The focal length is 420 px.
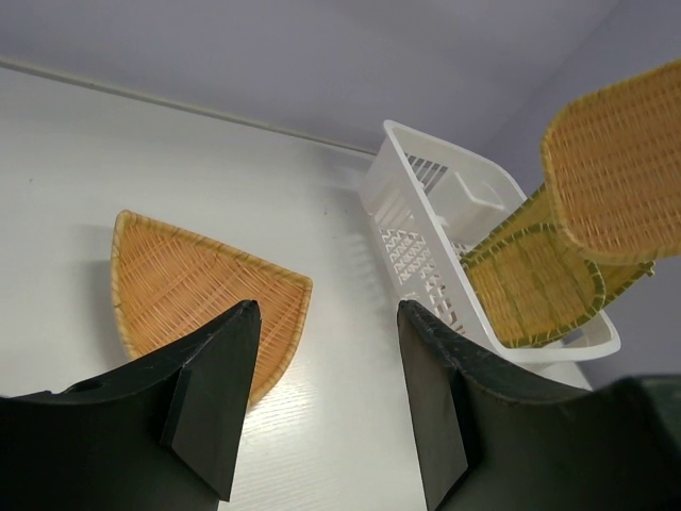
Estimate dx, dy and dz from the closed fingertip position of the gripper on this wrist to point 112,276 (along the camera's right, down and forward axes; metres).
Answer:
(-0.201, -0.003, 0.221)

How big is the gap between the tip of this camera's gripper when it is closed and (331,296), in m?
0.42

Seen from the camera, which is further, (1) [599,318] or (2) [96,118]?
(1) [599,318]

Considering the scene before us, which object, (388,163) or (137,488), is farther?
(388,163)

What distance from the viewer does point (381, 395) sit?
50.7cm

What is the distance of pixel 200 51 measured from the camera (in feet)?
2.04

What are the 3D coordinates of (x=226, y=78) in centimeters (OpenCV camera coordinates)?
(-19.0, -29.6, 66.9)

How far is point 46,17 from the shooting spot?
0.53 meters

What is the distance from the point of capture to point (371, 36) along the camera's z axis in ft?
2.30

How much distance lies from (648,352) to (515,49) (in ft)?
2.05

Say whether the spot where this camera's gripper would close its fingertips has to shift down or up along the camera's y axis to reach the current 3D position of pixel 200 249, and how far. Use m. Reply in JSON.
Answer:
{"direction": "up", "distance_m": 0.029}

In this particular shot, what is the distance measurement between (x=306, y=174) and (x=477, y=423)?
0.68 meters

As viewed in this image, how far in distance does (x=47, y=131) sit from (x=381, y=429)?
0.53m

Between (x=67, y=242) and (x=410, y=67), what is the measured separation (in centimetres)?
63.9

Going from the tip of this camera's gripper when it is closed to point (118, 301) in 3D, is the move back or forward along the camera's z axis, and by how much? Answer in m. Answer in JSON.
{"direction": "forward", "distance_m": 0.213}

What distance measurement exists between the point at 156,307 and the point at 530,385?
38.5 cm

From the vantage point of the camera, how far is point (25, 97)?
0.51 meters

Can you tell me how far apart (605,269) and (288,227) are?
1.578 ft

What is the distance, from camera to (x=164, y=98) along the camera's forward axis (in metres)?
0.65

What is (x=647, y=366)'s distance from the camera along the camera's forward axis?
73.6 cm

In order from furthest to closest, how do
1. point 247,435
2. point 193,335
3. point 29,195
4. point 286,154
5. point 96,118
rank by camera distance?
point 286,154 → point 96,118 → point 29,195 → point 247,435 → point 193,335

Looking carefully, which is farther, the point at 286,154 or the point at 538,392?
the point at 286,154

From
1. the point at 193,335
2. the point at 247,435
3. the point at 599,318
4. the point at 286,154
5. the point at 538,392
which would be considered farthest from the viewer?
the point at 286,154

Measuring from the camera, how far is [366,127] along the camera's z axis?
852 millimetres

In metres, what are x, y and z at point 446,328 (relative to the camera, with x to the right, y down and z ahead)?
(0.028, 0.018, 0.113)

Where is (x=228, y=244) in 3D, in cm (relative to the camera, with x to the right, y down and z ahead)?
(-13.3, -2.0, 48.1)

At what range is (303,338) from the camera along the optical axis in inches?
19.69
